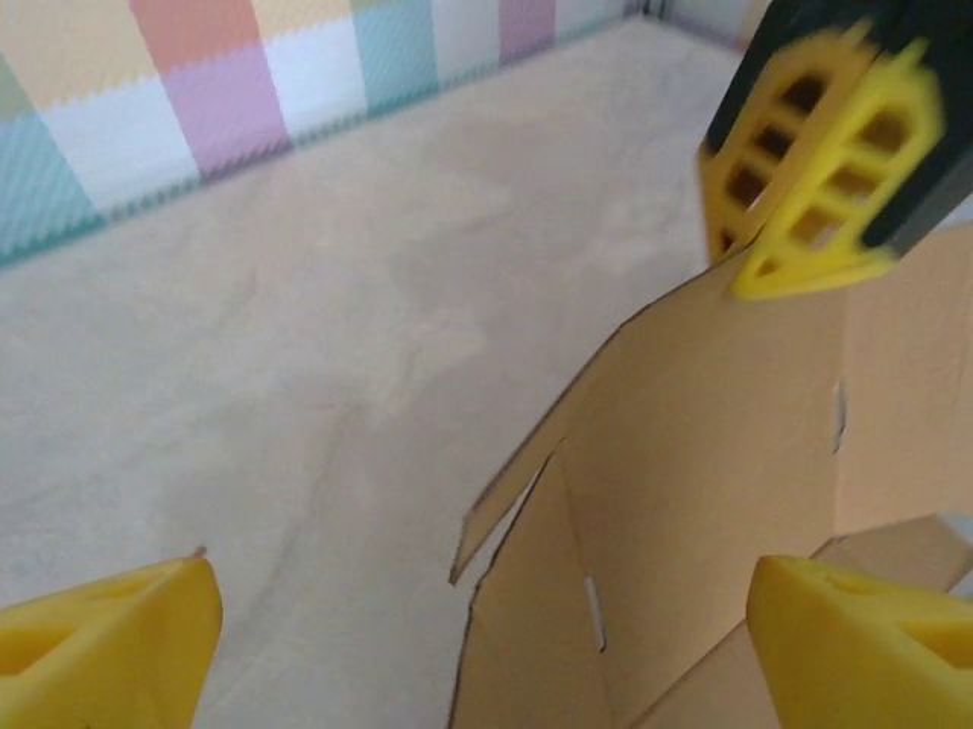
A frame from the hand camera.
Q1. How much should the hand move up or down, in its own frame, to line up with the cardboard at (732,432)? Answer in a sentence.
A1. The gripper's vertical error to the cardboard at (732,432), expressed in its own frame, is 3.9 cm down.

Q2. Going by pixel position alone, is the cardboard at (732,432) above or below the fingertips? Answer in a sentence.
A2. The cardboard at (732,432) appears above the fingertips in the picture.

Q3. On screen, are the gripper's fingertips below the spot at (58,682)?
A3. No.

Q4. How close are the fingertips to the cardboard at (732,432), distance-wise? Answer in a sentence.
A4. The cardboard at (732,432) sits 14.5 cm from the gripper's fingertips.

